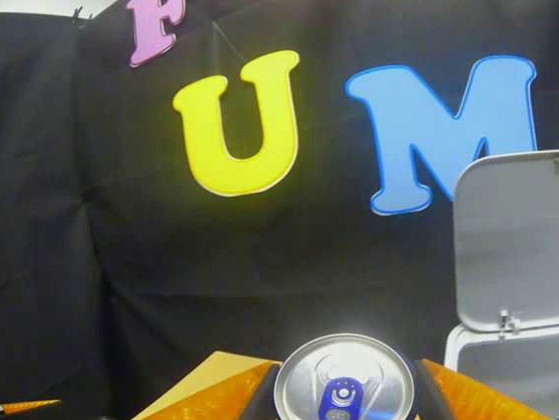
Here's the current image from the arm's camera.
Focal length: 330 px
**What distance separates the blue pop can near 344,392 from the camera?**
Maybe 10.5 centimeters.

**Work out how far pixel 337,418 is from the blue pop can near 344,392.**
Looks like 1.3 centimeters.

**Which one is less deep in the scene, pixel 380,177 or pixel 119,181?**
pixel 380,177

